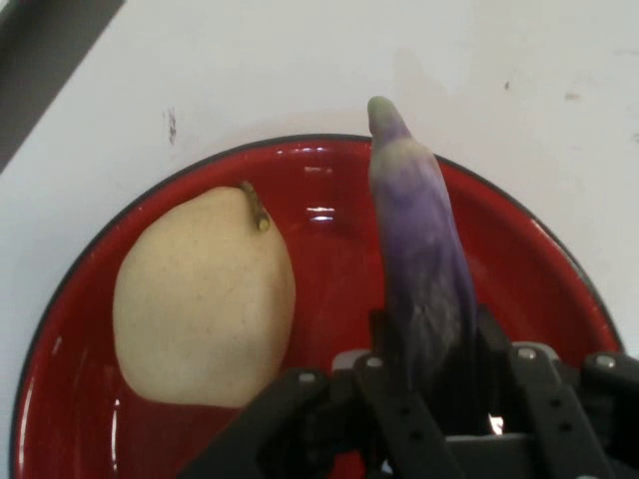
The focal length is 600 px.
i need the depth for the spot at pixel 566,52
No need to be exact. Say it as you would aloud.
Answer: Eleven inches
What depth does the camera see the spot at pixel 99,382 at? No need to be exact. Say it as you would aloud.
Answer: Eleven inches
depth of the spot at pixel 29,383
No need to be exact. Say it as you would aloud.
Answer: Ten inches
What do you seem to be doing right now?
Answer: I seem to be picking up a purple eggplant from a red dish or putting it down there.
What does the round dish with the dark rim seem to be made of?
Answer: It looks like enamel-coated metal, with a glossy finish.
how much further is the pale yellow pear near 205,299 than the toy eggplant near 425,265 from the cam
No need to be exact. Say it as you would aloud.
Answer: Two inches
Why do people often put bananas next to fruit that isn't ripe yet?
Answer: Bananas give off ethylene gas, which helps many other fruits ripen faster.
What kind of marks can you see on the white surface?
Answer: There are a few small dark scuffs and specks on it.
